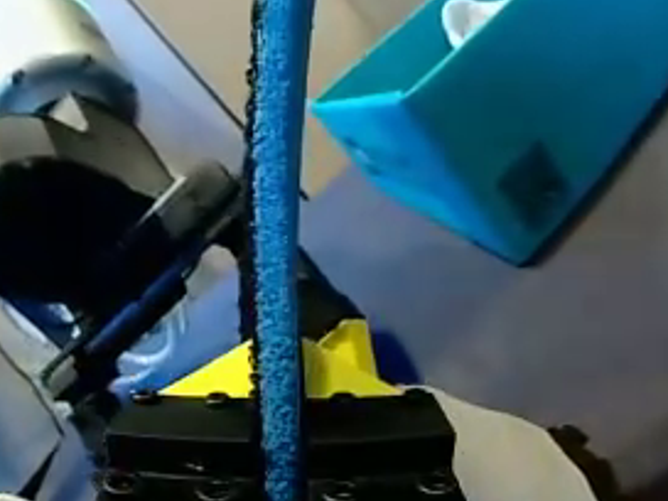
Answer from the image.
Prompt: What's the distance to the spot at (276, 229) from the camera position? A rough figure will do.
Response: 0.07 metres

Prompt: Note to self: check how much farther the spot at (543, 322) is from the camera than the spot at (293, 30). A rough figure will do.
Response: 0.22 metres

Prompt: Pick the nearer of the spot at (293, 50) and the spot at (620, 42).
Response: the spot at (293, 50)

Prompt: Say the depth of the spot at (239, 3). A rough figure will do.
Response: 1.68 metres

